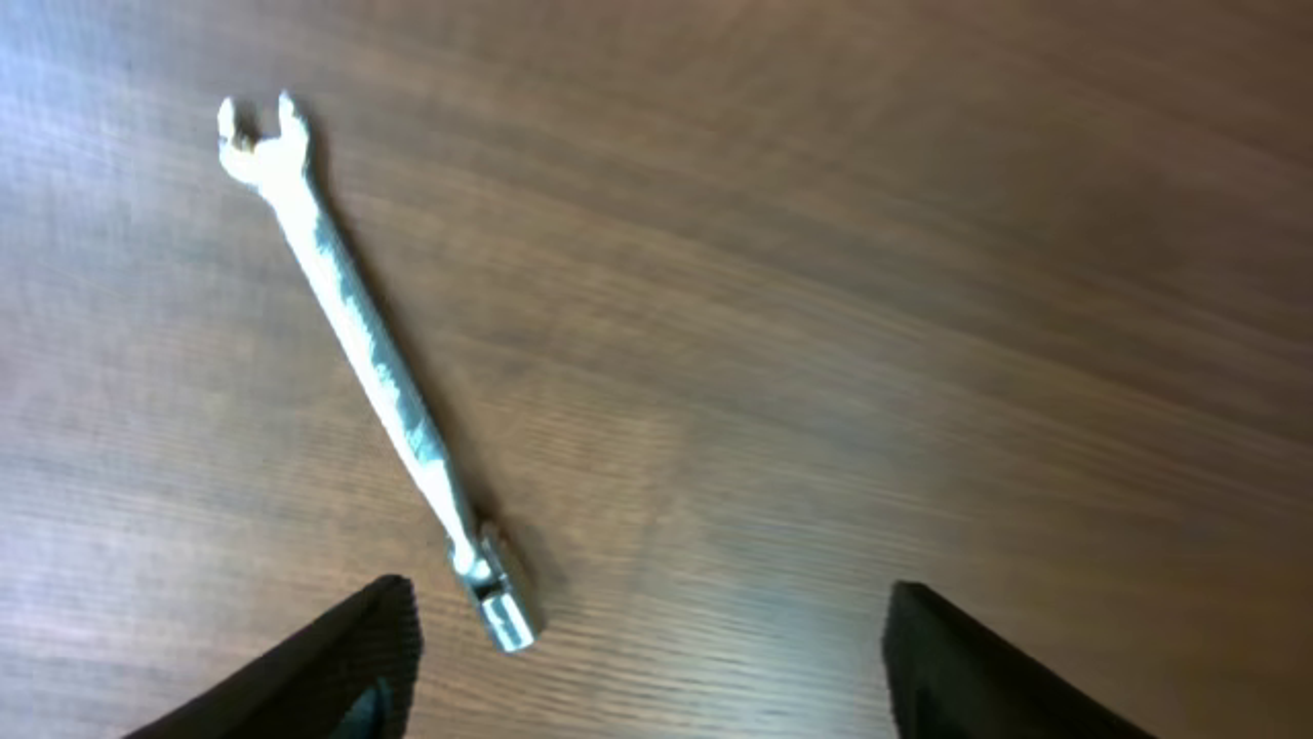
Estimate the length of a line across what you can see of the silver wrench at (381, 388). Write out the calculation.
Physical size ≈ 14.3 cm
Edge pixels: (263, 141), (507, 652)
Size in the image = √((507 − 263)² + (652 − 141)²) = 566 px
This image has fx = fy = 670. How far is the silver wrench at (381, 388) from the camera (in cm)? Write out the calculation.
Depth = focal length × physical size ÷ size in the image = 670 × 14.3 ÷ 566 = 16.9 cm
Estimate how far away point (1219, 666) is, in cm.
23.3
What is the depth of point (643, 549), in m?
0.193
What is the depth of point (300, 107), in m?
0.157
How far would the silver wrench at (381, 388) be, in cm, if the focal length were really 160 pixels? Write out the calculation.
Depth = focal length × physical size ÷ size in the image = 160 × 14.3 ÷ 566 = 4.0 cm
